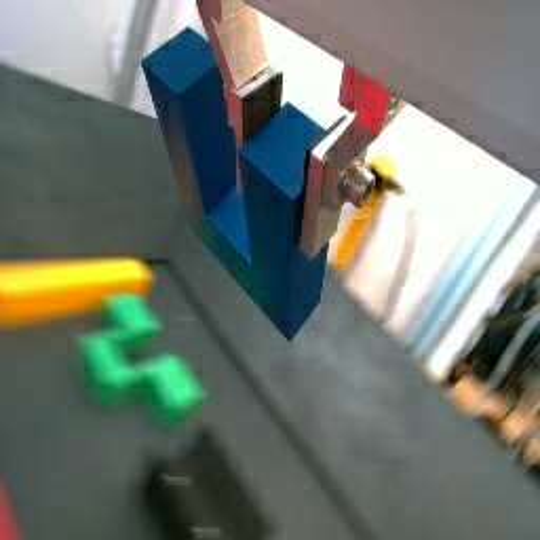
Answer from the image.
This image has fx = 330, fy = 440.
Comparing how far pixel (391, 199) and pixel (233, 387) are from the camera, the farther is pixel (391, 199).
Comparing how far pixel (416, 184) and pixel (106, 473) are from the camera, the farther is pixel (416, 184).
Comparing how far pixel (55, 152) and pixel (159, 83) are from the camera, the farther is pixel (55, 152).
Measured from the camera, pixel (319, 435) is four hundred ninety-two millimetres away.
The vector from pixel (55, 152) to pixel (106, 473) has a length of three hundred forty-six millimetres.
